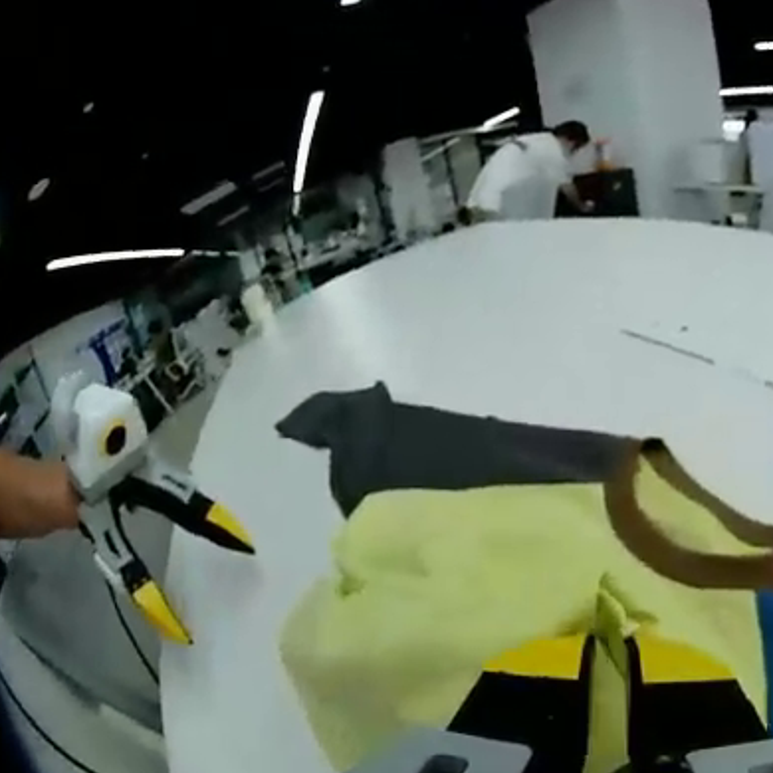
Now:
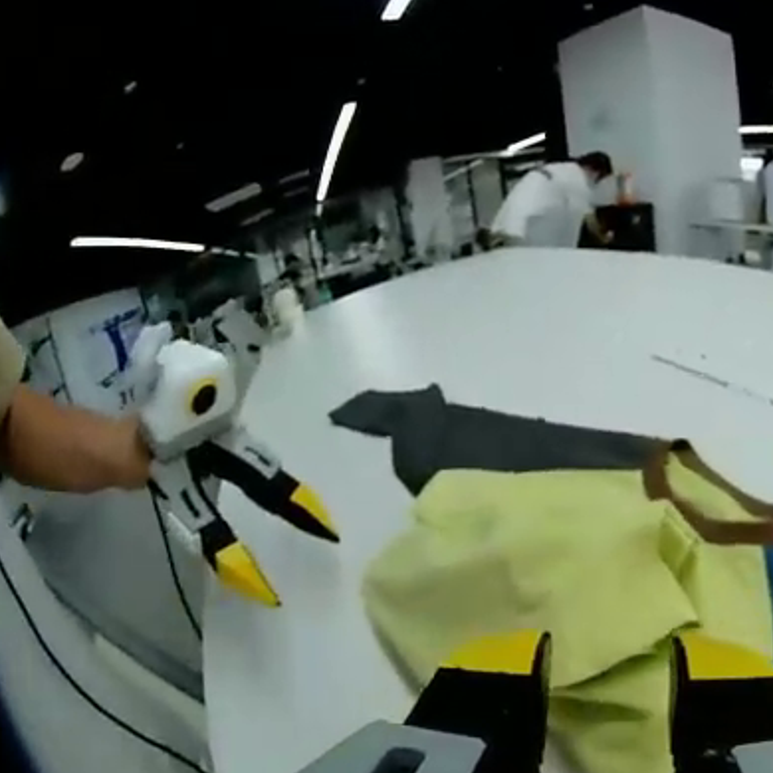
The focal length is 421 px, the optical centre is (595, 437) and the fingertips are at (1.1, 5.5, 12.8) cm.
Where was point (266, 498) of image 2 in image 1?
[187, 520]
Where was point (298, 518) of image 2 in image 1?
[217, 536]
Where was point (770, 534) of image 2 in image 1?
[766, 569]
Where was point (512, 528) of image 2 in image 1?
[448, 564]
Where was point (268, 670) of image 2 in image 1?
[204, 713]
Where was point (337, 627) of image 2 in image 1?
[263, 663]
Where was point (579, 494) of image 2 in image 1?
[528, 517]
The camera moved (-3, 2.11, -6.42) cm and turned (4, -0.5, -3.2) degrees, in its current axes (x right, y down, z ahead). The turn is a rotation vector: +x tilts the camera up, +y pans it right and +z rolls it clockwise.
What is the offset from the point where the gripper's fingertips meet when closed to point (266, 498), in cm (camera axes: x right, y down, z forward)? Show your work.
In image 1: (187, 520)
Lens distortion: too large to triangulate
Depth by eye ≈ 23.1 cm
Right of the camera ≈ -23.5 cm
Down from the camera ≈ 4.3 cm
Offset = (right, down, depth) − fingertips = (-23.5, 4.3, 23.1) − (1.1, 5.5, 12.8) = (-24.6, -1.2, 10.3) cm
If I closed now, would that point be between the fingertips? no
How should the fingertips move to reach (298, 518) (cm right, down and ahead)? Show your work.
In image 1: (217, 536)
Lens distortion: too large to triangulate
Depth by eye ≈ 24.2 cm
Right of the camera ≈ -21.2 cm
Down from the camera ≈ 5.8 cm
Offset = (right, down, depth) − fingertips = (-21.2, 5.8, 24.2) − (1.1, 5.5, 12.8) = (-22.3, 0.3, 11.4) cm
If I closed now, would that point be between the fingertips? no
